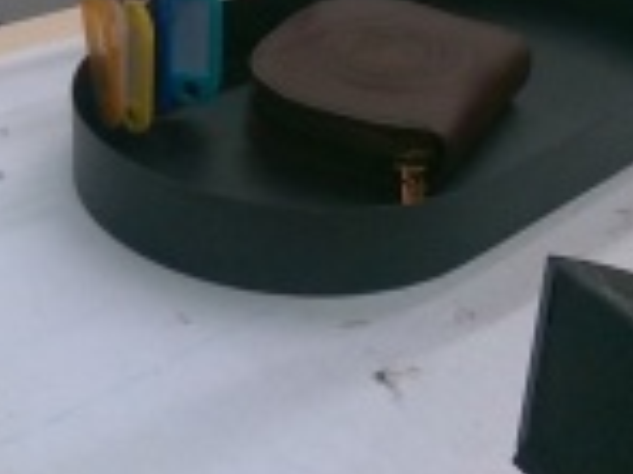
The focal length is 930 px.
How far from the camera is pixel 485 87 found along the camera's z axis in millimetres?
355

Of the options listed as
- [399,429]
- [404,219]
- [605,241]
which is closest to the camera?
[399,429]

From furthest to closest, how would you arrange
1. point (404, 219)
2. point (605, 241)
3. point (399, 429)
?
1. point (605, 241)
2. point (404, 219)
3. point (399, 429)

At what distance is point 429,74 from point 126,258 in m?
0.132

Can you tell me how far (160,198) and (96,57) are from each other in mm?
80

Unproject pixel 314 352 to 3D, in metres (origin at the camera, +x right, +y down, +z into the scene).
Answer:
(-0.001, 0.032, 0.257)

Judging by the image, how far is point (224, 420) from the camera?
0.754 feet

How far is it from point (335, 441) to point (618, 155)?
0.176 metres

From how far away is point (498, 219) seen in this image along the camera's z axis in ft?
0.995

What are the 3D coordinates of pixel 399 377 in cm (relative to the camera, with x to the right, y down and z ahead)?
(2.1, 3.8, 25.2)

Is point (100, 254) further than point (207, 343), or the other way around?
point (100, 254)

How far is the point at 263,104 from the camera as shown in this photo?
0.342 metres

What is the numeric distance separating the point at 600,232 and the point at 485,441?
0.115 metres

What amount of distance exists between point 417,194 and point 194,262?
0.283 ft

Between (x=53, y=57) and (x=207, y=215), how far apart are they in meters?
0.177

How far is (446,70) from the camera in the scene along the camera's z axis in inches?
13.92

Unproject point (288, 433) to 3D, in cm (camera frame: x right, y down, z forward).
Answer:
(-0.7, 4.8, 22.9)

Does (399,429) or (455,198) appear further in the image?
(455,198)

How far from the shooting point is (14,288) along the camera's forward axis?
263mm

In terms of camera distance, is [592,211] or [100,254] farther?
[592,211]

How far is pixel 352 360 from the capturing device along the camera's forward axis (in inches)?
10.05

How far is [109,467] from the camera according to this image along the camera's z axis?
8.31 inches

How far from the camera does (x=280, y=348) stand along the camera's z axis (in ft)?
0.840
